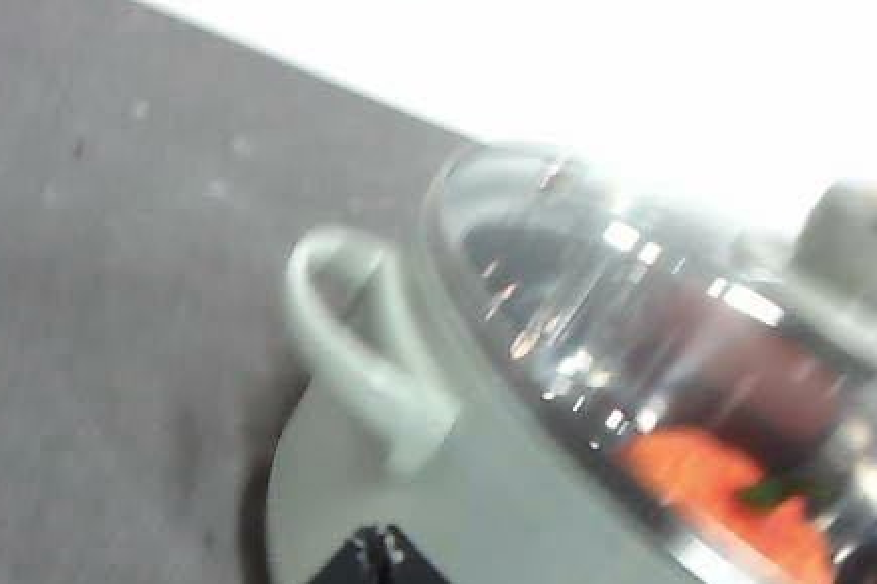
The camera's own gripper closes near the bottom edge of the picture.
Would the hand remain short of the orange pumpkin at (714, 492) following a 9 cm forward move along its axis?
Yes.
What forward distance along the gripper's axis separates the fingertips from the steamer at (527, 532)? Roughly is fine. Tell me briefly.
Roughly 7 cm ahead of the tips.
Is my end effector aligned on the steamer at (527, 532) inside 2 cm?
No.
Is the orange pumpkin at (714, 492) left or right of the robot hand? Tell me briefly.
Right, I think.
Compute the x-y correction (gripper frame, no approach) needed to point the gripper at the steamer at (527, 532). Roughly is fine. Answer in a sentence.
Move 3 cm right and 4 cm down.
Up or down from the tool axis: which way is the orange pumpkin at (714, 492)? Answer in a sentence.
Move down.
